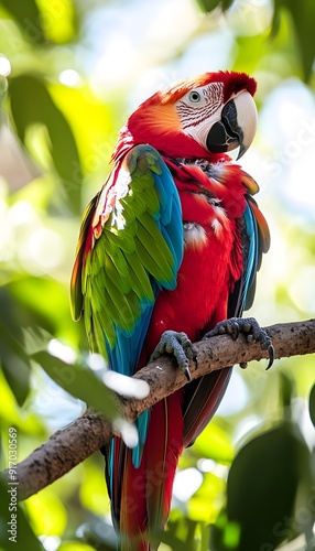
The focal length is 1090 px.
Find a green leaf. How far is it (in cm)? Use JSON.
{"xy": [56, 127], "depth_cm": 118.9}
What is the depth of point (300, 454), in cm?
119.1
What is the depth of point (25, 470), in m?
1.194
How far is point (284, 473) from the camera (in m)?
1.177
